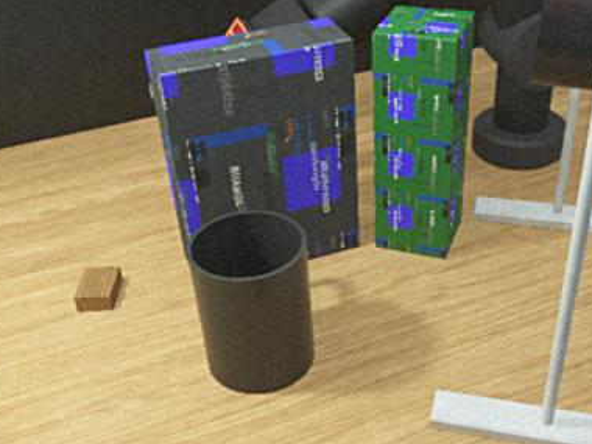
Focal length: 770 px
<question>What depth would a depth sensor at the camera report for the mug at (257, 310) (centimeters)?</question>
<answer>The mug at (257, 310) sits about 54.3 centimetres away.</answer>
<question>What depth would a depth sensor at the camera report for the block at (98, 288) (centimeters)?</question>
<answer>The block at (98, 288) sits about 68.7 centimetres away.</answer>
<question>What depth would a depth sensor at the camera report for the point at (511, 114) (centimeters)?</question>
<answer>The point at (511, 114) sits about 82.2 centimetres away.</answer>
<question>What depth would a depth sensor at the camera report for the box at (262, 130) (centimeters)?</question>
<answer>The box at (262, 130) sits about 63.8 centimetres away.</answer>
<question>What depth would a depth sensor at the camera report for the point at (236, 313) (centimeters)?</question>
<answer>The point at (236, 313) sits about 54.5 centimetres away.</answer>
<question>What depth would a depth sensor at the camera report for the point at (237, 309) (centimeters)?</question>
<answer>The point at (237, 309) sits about 54.2 centimetres away.</answer>
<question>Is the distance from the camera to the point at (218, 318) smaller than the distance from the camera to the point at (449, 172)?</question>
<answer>yes</answer>
